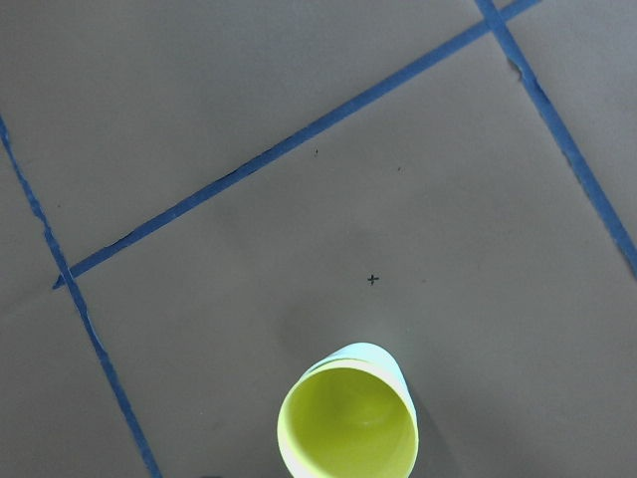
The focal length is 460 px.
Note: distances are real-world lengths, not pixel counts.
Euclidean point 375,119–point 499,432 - 9.7 in
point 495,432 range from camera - 13.1 in
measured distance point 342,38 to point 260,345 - 9.8 in
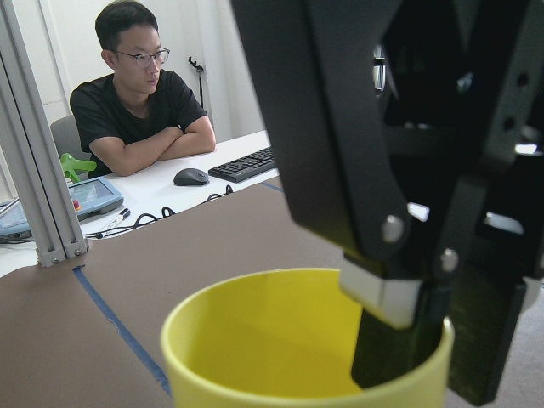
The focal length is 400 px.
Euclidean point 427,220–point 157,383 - 14.0 in
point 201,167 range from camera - 51.2 in
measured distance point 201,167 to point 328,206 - 48.6 in
